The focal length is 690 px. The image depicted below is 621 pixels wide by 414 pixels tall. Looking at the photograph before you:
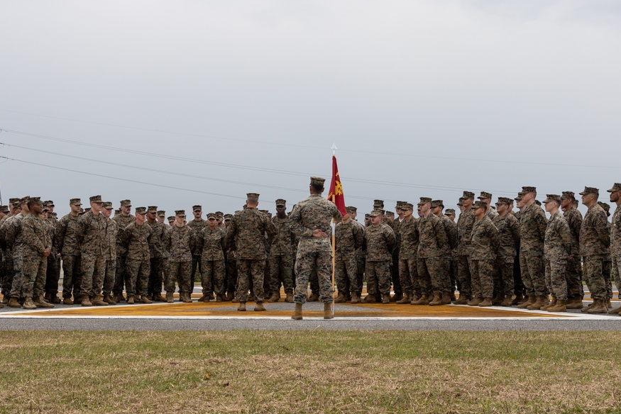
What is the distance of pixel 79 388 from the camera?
198 inches

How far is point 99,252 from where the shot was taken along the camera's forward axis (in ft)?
46.4

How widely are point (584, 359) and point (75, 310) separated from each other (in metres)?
9.42

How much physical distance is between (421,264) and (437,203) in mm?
1367

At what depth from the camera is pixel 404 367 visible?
18.6 ft

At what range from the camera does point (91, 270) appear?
46.3ft

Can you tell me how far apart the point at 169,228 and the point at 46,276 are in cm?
290

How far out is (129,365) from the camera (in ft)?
19.3

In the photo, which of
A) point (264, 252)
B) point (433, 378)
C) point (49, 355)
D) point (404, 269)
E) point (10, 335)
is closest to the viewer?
point (433, 378)

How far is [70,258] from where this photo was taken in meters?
14.4

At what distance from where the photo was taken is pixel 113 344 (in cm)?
721

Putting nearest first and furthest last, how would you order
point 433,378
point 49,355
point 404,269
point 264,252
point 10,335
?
point 433,378 < point 49,355 < point 10,335 < point 264,252 < point 404,269

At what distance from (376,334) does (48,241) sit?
27.9 ft

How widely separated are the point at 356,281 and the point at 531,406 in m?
11.2

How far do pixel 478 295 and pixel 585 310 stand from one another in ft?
7.24

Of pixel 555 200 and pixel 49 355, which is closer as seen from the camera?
pixel 49 355

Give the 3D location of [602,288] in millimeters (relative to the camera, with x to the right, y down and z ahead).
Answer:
(5059, 1407, 12006)

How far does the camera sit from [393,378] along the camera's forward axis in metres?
5.24

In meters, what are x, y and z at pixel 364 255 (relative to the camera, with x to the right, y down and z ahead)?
(1.24, 1.12, 15.91)

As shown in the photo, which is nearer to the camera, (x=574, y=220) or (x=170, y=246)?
(x=574, y=220)

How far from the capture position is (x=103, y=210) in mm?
14598

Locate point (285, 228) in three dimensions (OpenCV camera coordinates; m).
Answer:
(-0.55, 0.48, 15.40)
